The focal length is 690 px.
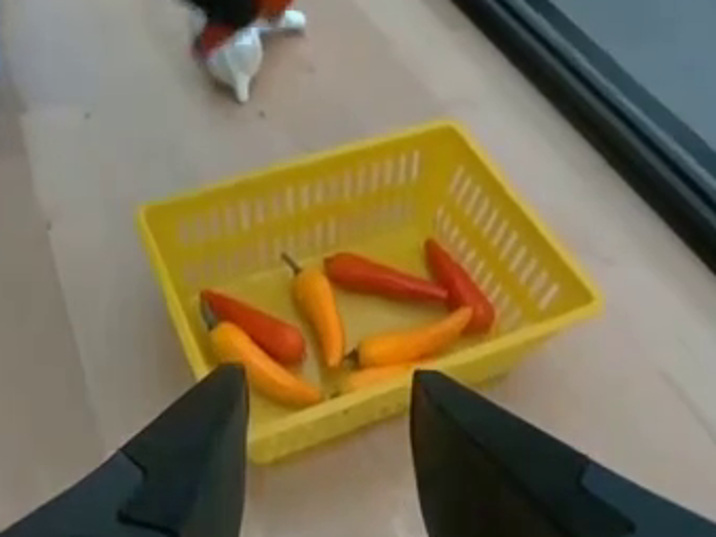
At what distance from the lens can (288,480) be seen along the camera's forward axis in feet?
0.864

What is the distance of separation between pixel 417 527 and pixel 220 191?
0.498 ft

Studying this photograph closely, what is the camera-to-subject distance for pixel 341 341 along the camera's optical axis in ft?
0.967

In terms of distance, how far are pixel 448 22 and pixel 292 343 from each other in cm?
28.2

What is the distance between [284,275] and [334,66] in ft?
0.555

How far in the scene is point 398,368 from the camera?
0.288 m

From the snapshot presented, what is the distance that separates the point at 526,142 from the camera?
403 mm

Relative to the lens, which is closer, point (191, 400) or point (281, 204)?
point (191, 400)

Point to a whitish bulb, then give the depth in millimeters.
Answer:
[241, 56], 391 millimeters

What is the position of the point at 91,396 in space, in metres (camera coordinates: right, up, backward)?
(-0.111, -0.053, -0.273)

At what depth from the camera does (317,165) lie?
29.5cm

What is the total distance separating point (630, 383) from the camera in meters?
0.312

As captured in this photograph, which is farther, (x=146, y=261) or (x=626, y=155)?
(x=626, y=155)

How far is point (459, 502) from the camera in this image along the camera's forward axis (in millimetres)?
88

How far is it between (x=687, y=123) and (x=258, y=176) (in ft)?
5.814

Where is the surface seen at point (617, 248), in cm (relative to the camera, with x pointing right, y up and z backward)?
(12.7, 1.0, -36.0)

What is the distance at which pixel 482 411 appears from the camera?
9.1cm

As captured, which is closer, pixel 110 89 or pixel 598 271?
pixel 598 271
